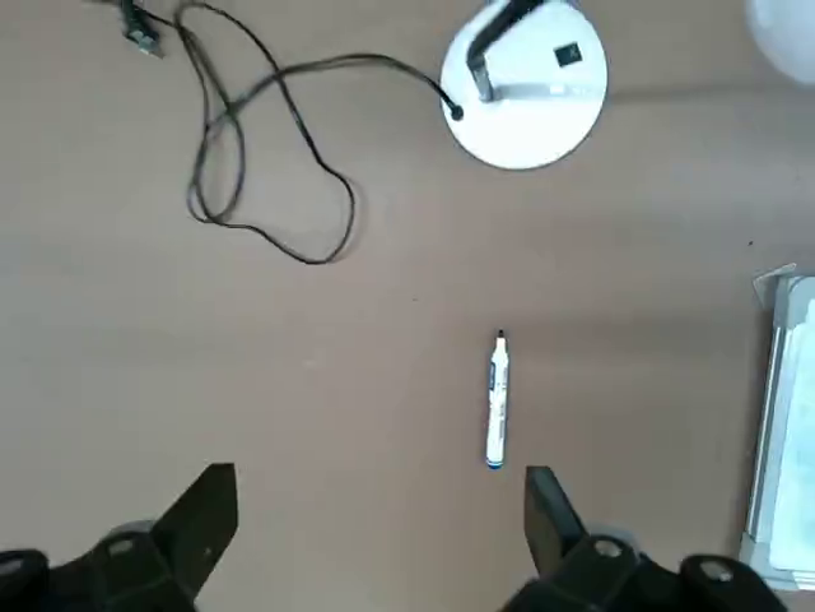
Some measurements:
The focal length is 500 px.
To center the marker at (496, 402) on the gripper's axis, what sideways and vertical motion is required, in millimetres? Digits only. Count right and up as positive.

(85, -74)

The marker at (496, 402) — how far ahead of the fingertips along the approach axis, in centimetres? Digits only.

31

